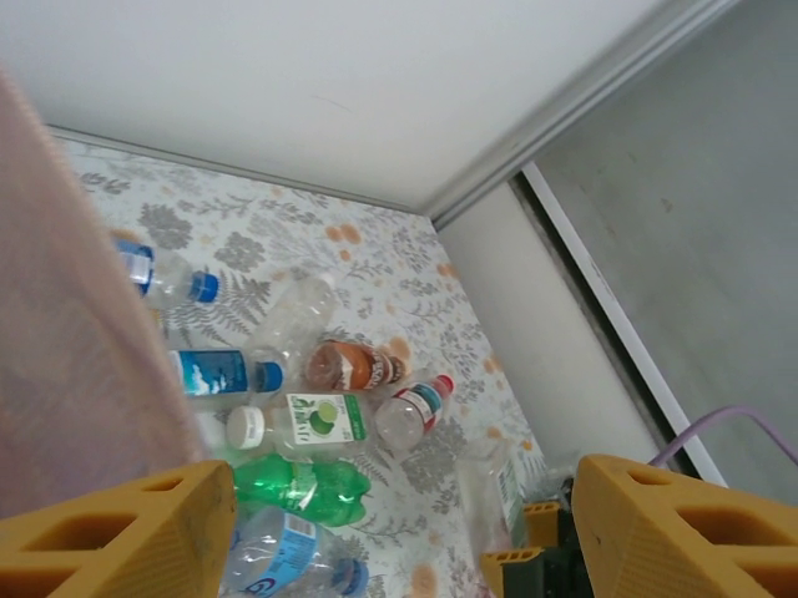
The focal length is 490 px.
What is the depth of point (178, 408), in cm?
13.8
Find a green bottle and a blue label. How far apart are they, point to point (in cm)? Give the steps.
Green bottle: at (322, 492), depth ~ 44.0 cm
Blue label: at (208, 373), depth ~ 42.2 cm
Difference in the image plane ~ 14.6 cm
Depth difference = 44.0 - 42.2 = 1.8 cm
Distance = sqrt(difference in the image plane**2 + depth difference**2) = sqrt(14.6**2 + 1.8**2) = 14.7 cm
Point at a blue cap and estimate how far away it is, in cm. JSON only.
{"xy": [267, 370], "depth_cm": 48.8}
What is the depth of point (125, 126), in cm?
58.3
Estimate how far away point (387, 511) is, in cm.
55.5
